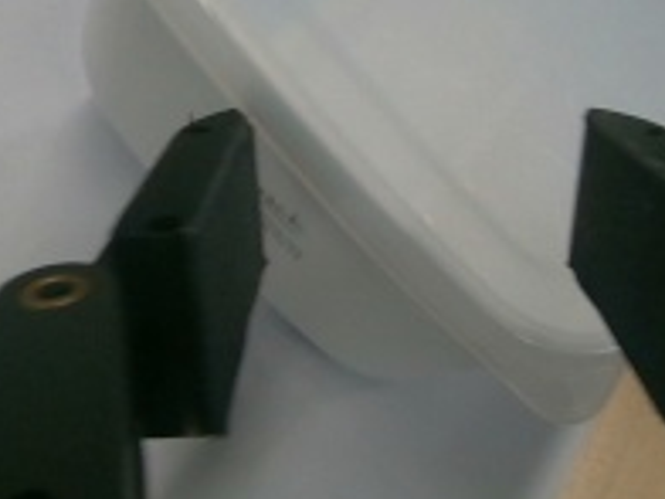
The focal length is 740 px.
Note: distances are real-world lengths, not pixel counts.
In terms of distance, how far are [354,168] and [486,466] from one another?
0.092 meters

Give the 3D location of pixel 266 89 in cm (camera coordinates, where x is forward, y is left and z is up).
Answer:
(9.6, 0.9, 2.1)

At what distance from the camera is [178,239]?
7.5 cm

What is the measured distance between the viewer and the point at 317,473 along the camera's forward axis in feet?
0.491

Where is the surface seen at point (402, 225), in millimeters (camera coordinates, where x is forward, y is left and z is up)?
(98, -9, 3)

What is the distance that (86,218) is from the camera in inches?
6.05

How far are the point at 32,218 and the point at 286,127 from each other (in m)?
0.076

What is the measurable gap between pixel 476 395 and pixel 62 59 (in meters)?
0.120

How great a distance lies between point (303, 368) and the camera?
0.157 m

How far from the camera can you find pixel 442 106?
0.352 ft

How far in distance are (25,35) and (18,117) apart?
0.021m

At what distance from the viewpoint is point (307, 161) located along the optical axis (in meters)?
0.098

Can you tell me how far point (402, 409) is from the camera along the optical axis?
0.161 meters

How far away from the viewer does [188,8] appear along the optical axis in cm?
9.6

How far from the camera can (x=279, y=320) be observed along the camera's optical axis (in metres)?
0.159

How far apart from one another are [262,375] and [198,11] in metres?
0.081

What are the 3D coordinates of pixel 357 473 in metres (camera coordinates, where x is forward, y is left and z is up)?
(0.152, -0.005, -0.045)

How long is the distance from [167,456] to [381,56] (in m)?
0.085
